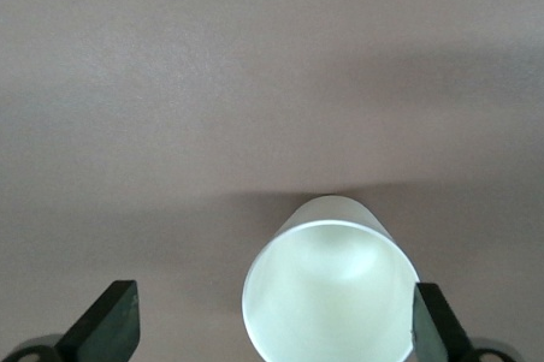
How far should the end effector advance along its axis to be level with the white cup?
10.8 cm
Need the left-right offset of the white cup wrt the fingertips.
right by 2.5 cm
